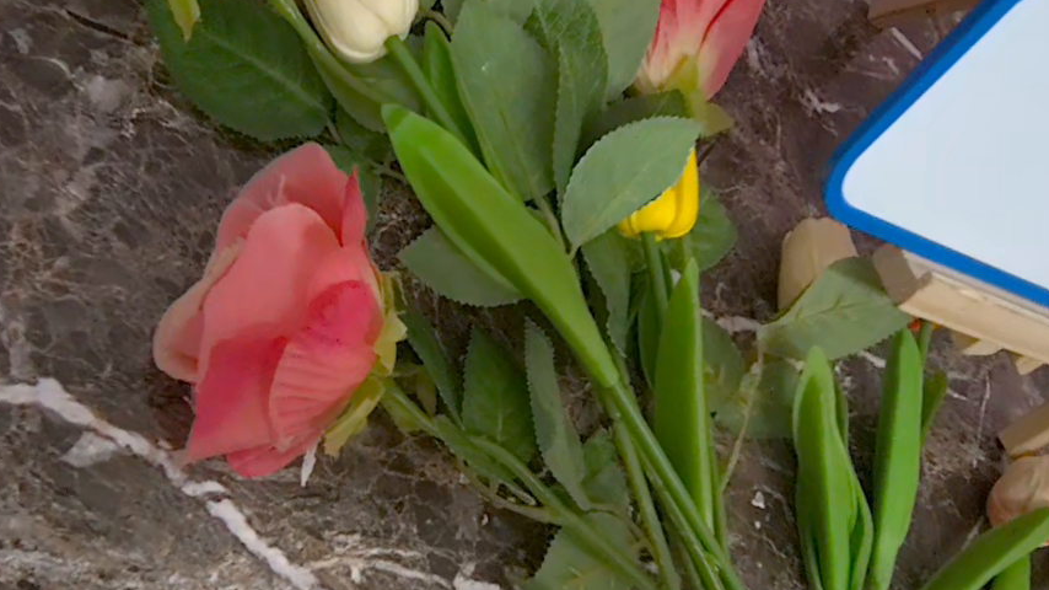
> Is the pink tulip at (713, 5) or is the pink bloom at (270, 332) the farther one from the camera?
The pink tulip
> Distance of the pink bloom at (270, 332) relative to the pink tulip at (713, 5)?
About 205 mm
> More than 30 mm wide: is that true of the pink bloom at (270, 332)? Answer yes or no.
Yes
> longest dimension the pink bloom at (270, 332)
About 78 mm
